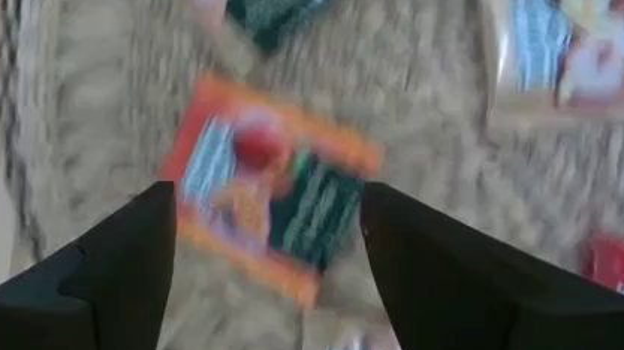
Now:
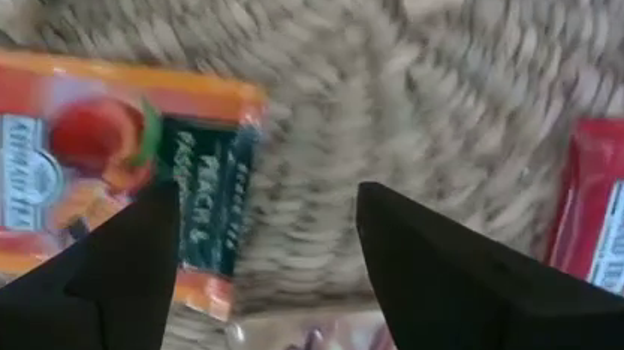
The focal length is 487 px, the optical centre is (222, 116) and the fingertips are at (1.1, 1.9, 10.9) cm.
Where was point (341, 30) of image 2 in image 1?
[443, 126]
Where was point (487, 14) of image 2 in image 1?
[542, 147]
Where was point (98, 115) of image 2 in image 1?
[269, 135]
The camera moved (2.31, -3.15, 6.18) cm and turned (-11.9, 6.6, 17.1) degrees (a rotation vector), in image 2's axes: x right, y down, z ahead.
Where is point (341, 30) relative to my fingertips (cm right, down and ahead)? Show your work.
Match in image 1: (443, 126)
Lens distortion: small
With the camera's turn undone = (443, 126) rotated by (11.9, -6.6, -17.1) degrees = (363, -30)
Disparity in y = -30 - 30 = -60 px
Pixels from centre = -30 - 116 = -146 px
Depth = (focal length * move down - pixels from centre * move ahead) / disparity = (487 * (-3.15) - (-146) * 6.18) / (-60) = (-1534.05 - (-902.28)) / (-60) = -631.77 / (-60) = 10.5 cm
Right of the camera = (x - centre x) * depth / focal length = (341 - 222) * 10.5 / 487 = 2.6 cm
Down from the camera = (y - centre y) * depth / focal length = (30 - 116) * 10.5 / 487 = -1.9 cm
From the fingertips = (right, down, depth) - fingertips = (2.6, -1.9, 10.5) - (1.1, 1.9, 10.9) = (1.5, -3.8, -0.4) cm
Between the fingers? no
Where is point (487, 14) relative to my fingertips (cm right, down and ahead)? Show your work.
Match in image 1: (542, 147)
Lens distortion: small
With the camera's turn undone = (542, 147) rotated by (11.9, -6.6, -17.1) degrees = (456, -36)
Disparity in y = -36 - 14 = -50 px
Pixels from centre = -36 - 116 = -152 px
Depth = (focal length * move down - pixels from centre * move ahead) / disparity = (487 * (-3.15) - (-152) * 6.18) / (-50) = (-1534.05 - (-939.36)) / (-50) = -594.69 / (-50) = 11.9 cm
Right of the camera = (x - centre x) * depth / focal length = (487 - 222) * 11.9 / 487 = 6.5 cm
Down from the camera = (y - centre y) * depth / focal length = (14 - 116) * 11.9 / 487 = -2.5 cm
From the fingertips = (right, down, depth) - fingertips = (6.5, -2.5, 11.9) - (1.1, 1.9, 10.9) = (5.4, -4.4, 1.0) cm
Between the fingers? no
